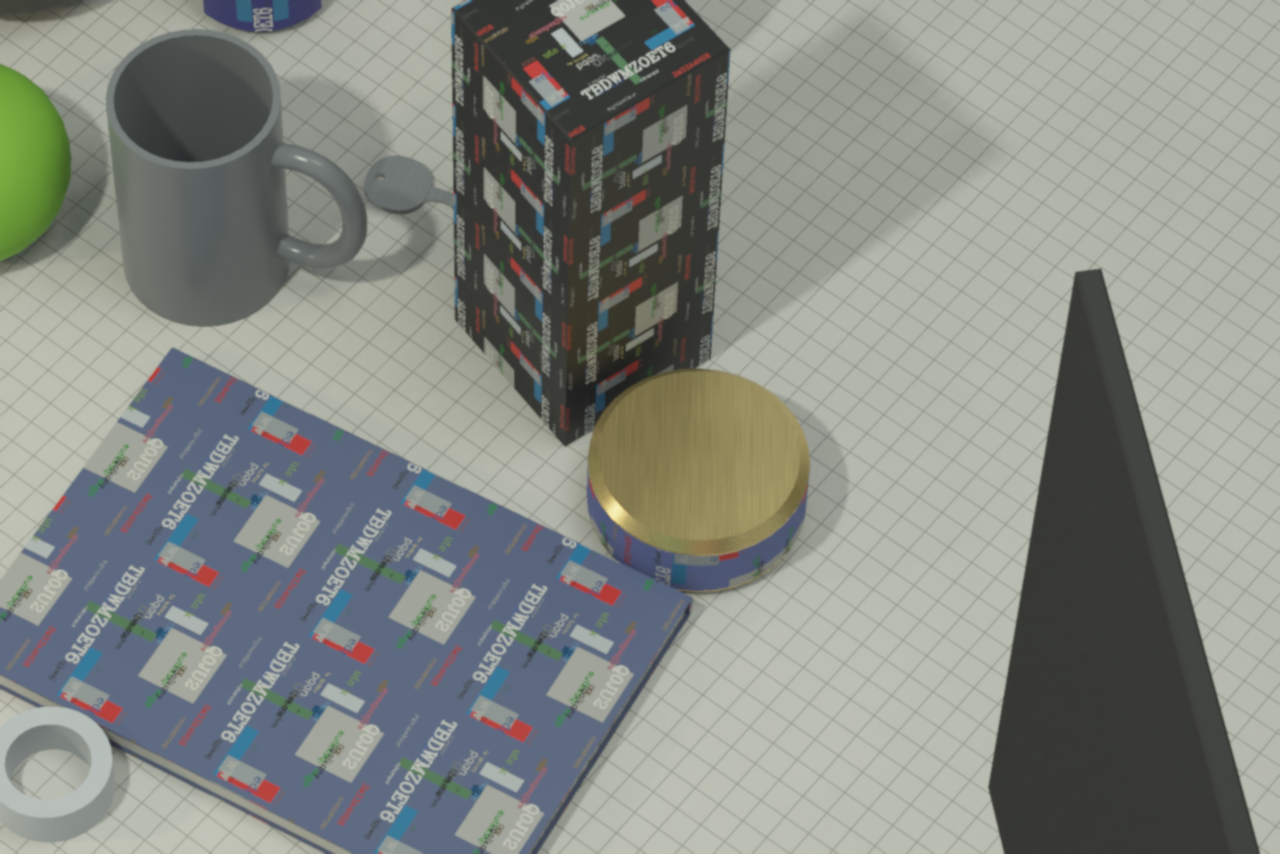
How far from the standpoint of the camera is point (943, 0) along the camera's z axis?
2.06 m

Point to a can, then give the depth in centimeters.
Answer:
(698, 479), 189.1 centimeters

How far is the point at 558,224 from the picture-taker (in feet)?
5.98

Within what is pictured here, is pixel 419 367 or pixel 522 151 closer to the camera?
pixel 522 151

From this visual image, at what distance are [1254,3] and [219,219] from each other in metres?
0.46

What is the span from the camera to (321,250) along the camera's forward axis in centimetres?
194.8

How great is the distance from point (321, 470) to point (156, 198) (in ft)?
0.40

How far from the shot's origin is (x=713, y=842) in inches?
72.63

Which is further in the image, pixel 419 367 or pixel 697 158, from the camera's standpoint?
pixel 419 367

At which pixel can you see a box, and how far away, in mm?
(586, 194), 1806 mm

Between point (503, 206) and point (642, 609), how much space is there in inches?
6.38

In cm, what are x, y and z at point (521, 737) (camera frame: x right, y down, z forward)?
(-4.4, 11.6, 185.3)

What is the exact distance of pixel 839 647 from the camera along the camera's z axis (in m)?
1.89

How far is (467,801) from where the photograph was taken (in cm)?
183.8

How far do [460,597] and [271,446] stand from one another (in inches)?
3.94

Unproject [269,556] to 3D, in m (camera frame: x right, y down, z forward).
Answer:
(-0.141, 0.049, 1.894)

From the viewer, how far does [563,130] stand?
177.4cm

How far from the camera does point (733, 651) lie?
6.202ft
